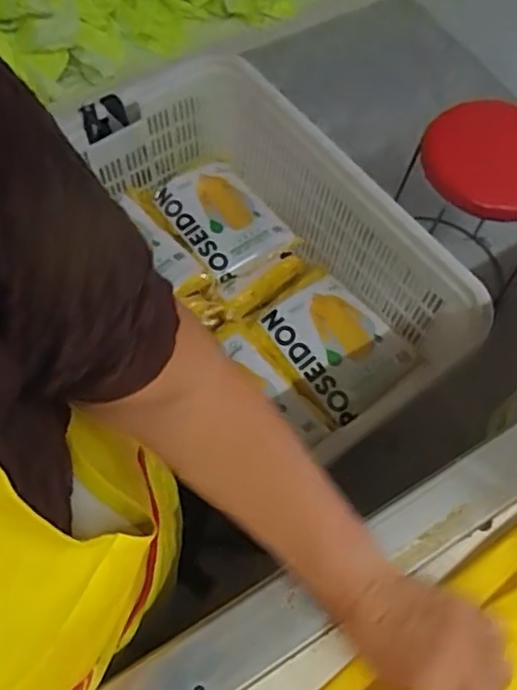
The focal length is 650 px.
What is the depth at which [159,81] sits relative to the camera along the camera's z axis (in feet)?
4.498

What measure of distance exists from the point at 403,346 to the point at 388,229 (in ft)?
0.752

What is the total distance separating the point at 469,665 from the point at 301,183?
1030 millimetres

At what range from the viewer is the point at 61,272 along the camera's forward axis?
226 millimetres

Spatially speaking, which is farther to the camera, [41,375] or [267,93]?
[267,93]

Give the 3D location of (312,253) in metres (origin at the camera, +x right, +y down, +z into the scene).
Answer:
(0.118, -0.200, 1.419)

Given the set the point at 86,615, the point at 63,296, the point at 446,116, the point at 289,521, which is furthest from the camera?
the point at 446,116

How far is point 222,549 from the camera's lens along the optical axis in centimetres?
120.6

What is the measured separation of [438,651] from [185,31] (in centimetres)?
180.3

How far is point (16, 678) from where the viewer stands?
0.823 feet

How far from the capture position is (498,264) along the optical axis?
1.559 m

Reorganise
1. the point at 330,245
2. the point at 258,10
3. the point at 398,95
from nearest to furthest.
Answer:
the point at 330,245, the point at 398,95, the point at 258,10

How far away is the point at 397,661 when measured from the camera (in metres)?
0.424

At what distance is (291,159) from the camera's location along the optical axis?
1.281 metres

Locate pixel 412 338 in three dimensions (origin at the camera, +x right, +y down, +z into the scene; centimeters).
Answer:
(31.4, -1.5, 133.1)

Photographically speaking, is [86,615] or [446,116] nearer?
[86,615]

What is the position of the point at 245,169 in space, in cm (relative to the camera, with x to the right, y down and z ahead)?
(-2.9, -38.1, 140.4)

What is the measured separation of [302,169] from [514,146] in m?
0.388

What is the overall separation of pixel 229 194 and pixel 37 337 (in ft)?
4.043

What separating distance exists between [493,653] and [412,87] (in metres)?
1.537

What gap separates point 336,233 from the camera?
1.317m

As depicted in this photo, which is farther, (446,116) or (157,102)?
(157,102)

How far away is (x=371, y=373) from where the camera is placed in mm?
1250
